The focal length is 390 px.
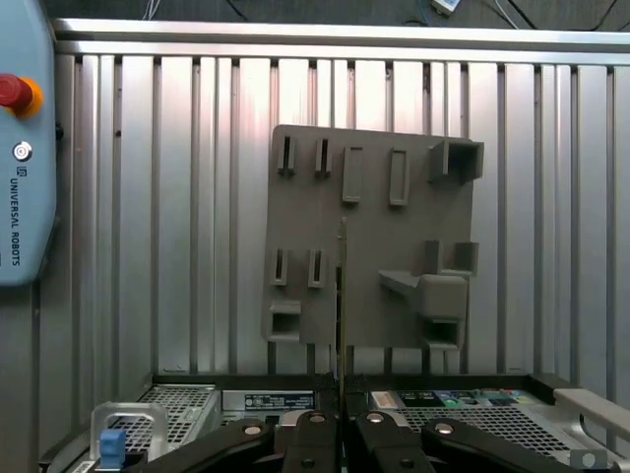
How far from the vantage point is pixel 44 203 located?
0.35 metres

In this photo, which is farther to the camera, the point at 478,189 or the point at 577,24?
the point at 577,24

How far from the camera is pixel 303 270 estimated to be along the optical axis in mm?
391

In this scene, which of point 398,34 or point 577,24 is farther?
point 577,24

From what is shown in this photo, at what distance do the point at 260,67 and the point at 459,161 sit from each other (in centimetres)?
22.5

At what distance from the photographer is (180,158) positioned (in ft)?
1.30

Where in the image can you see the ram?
(342, 297)

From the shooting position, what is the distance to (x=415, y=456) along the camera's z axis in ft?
0.30

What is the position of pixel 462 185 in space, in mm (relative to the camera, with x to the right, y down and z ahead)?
(152, -58, 398)

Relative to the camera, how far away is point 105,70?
0.40m

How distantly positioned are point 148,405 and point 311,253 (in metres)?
0.19

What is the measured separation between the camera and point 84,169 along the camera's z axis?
39.2 centimetres

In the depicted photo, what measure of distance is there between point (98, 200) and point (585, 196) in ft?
1.66

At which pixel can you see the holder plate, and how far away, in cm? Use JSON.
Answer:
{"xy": [374, 211], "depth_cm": 39.4}

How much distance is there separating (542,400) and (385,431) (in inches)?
13.04

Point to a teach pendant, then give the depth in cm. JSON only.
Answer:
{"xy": [25, 148], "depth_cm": 35.0}

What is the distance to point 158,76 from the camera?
15.78 inches

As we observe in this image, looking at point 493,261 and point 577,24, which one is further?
point 577,24

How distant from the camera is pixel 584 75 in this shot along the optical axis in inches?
16.16

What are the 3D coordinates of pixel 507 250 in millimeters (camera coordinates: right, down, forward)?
(203, 9, 406)
